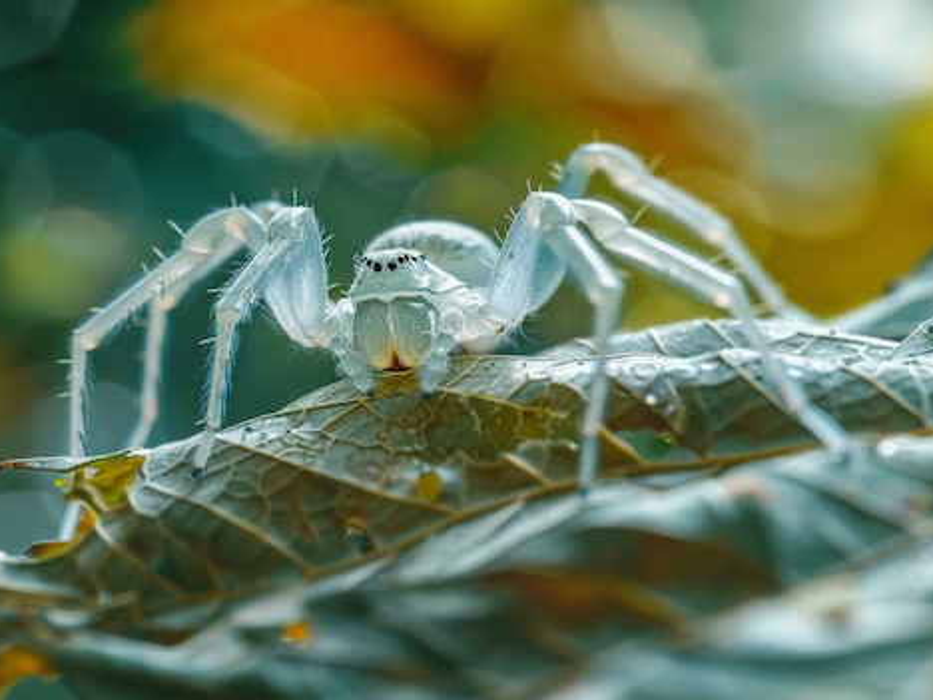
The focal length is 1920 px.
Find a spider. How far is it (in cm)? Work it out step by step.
Pixel: (441, 292)
Edge pixels: (76, 328), (764, 274)
Apparent span = sqrt((764 - 76)**2 + (328 - 274)**2) = 690 px
Physical span ~ 2.5 cm
Distance from the camera = focal length * physical span / apparent span = 1920 * 2.5 / 690 = 7.0 cm
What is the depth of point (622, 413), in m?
0.056
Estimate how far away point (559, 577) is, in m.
0.047
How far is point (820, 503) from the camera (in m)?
0.048
